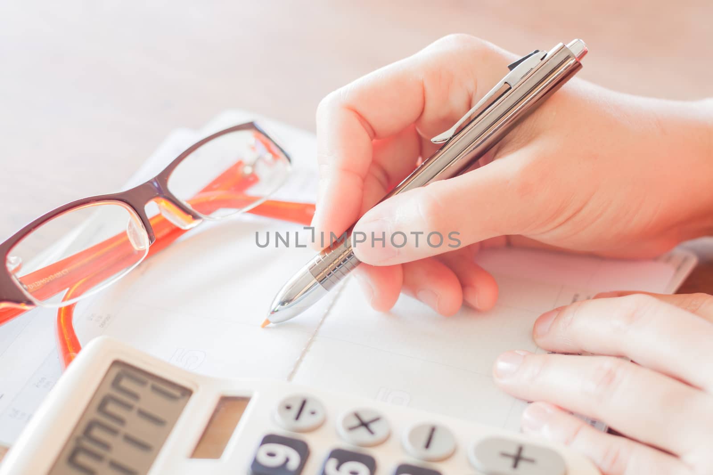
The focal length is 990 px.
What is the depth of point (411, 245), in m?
0.281
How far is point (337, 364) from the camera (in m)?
0.285
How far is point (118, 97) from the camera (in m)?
0.403
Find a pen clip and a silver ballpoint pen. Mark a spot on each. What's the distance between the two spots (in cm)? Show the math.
Pen clip: at (495, 92), depth: about 28.7 cm
Silver ballpoint pen: at (445, 161), depth: about 28.8 cm
Gap in the image plane: about 2.5 cm
Depth gap = 28.8 - 28.7 = 0.1 cm
Distance = sqrt(gap in the image plane^2 + depth gap^2) = sqrt(2.5^2 + 0.1^2) = 2.5 cm
